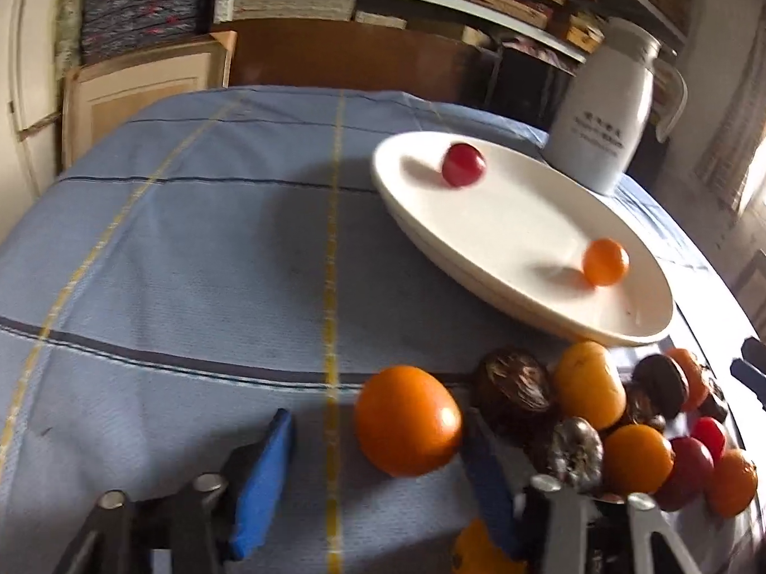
With the orange at (406, 416) as the fixed target, is the white plate at (512, 237) moved down or up in the image? down
To get the red fruit at (462, 162) over to the white jug, would it have to go right or left in the image? right
The red fruit at (462, 162) doesn't move, so does the orange at (406, 416) have to travel farther from the camera or closer to the camera to get to it? farther
Can you tell me if the orange at (406, 416) is right or left of the white jug in this shot? left
Is the orange at (406, 416) too wide to fit in the gripper, which opens to 20 millimeters? yes
